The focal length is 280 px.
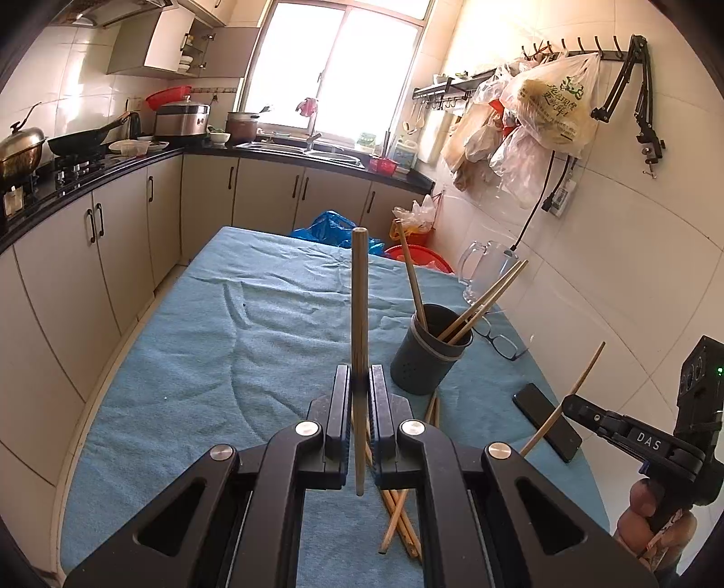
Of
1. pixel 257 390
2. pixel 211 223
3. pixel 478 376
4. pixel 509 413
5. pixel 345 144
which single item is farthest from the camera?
pixel 345 144

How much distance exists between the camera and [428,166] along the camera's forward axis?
5.069 ft

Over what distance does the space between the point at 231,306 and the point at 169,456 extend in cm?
24.5

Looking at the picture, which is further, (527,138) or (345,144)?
(345,144)

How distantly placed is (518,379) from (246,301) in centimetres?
49.5

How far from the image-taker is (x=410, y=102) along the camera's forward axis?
155.8 cm

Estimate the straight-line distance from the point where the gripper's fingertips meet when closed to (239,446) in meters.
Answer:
0.19

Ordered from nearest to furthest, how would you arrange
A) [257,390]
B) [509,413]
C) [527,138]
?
1. [257,390]
2. [509,413]
3. [527,138]

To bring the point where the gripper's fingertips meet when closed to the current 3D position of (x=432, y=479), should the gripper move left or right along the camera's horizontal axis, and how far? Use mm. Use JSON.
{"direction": "right", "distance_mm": 17}

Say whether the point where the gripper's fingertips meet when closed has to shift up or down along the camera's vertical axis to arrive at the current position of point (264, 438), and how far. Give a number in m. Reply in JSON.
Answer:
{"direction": "down", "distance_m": 0.105}

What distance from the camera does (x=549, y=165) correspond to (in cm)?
61.0

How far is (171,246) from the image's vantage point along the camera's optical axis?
1.36 meters

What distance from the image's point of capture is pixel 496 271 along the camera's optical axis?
577 mm

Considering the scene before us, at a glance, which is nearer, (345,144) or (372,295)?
(372,295)

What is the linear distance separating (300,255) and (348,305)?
177 mm

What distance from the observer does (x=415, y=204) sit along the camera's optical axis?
4.180 feet

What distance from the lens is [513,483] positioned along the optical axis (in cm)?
4.7

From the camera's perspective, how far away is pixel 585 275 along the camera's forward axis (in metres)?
0.51

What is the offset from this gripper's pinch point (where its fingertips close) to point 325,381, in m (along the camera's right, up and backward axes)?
(-0.044, -0.065, -0.206)

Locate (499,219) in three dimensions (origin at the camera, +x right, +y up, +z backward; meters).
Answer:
(0.497, 0.293, -0.873)

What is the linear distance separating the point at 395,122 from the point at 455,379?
6.130 feet

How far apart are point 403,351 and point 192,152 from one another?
154.2cm

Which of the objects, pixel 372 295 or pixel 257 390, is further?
pixel 372 295

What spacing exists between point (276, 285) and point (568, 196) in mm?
760

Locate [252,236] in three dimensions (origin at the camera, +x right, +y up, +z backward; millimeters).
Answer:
(-245, 148, -587)

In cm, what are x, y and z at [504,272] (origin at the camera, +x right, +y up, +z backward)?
(32.7, 6.6, -57.1)

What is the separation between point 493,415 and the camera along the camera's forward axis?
359 mm
